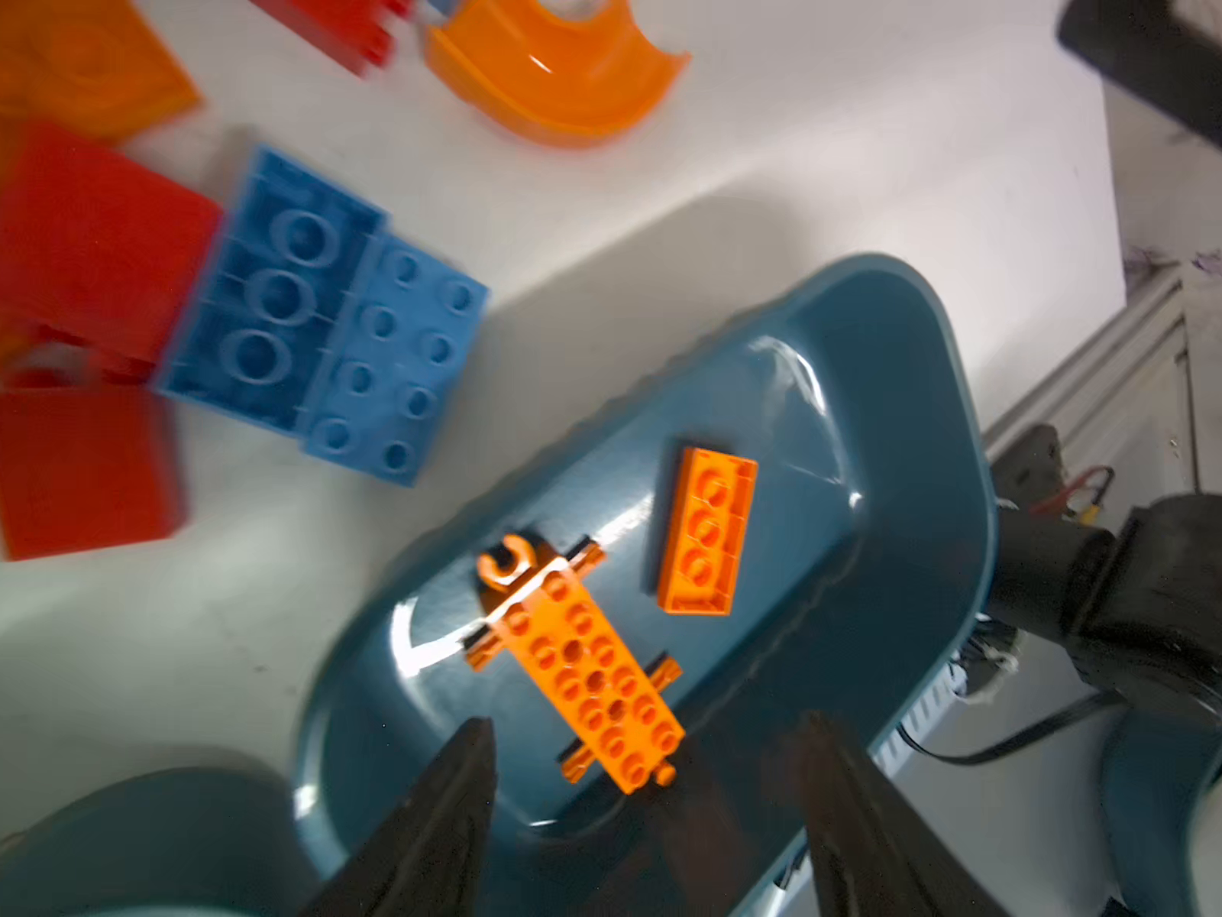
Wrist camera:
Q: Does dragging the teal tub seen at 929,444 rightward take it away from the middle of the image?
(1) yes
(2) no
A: (1)
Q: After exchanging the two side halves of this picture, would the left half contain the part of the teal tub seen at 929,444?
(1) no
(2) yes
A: (2)
